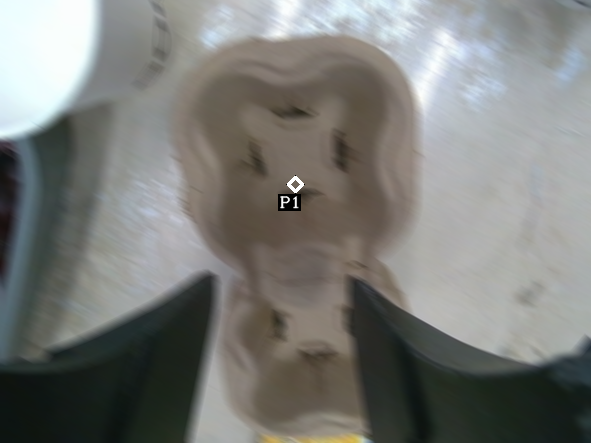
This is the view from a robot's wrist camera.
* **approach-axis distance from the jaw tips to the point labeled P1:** 0.071 m.
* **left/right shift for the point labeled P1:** 0.006 m right.
